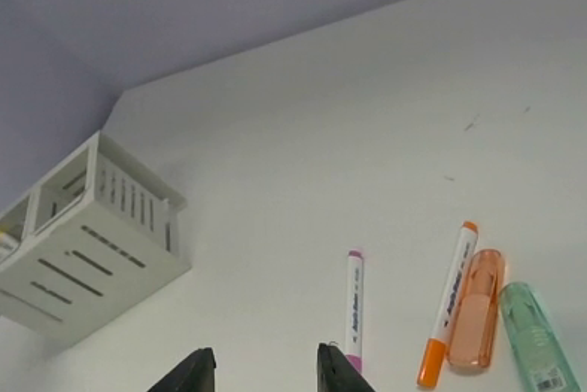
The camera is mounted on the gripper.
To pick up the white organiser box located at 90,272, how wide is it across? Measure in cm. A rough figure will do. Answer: The white organiser box located at 90,272: about 22 centimetres.
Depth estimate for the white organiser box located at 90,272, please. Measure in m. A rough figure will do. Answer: It's roughly 0.59 metres from the lens.
